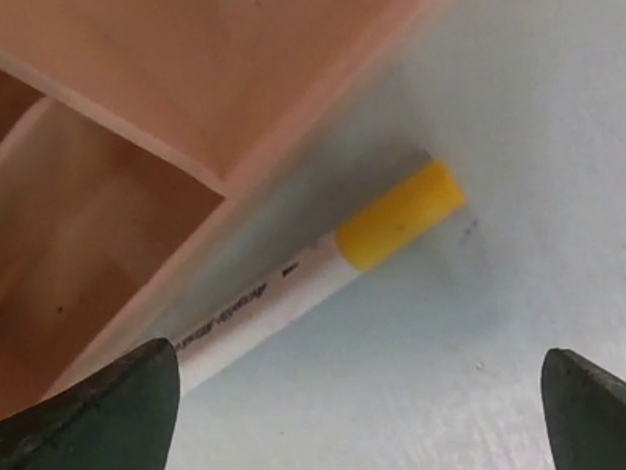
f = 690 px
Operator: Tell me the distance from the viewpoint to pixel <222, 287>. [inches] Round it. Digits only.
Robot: 7
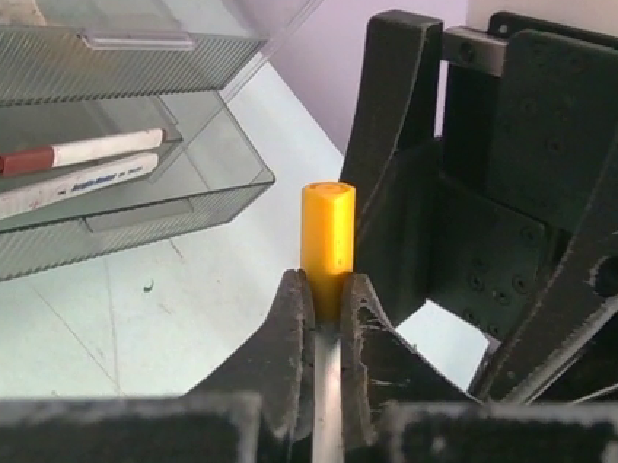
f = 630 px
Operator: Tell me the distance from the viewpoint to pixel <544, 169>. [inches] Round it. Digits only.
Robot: 6
